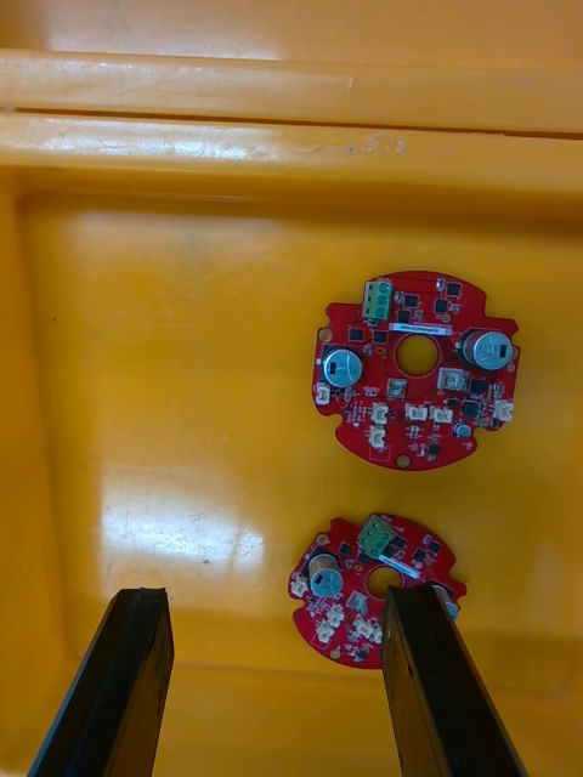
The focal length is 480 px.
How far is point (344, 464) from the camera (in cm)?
24.2
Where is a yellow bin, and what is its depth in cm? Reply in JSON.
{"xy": [167, 276], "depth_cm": 21.9}
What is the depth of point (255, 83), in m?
0.138
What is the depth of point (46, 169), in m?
0.153
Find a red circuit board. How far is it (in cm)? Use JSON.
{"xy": [430, 306], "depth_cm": 21.3}
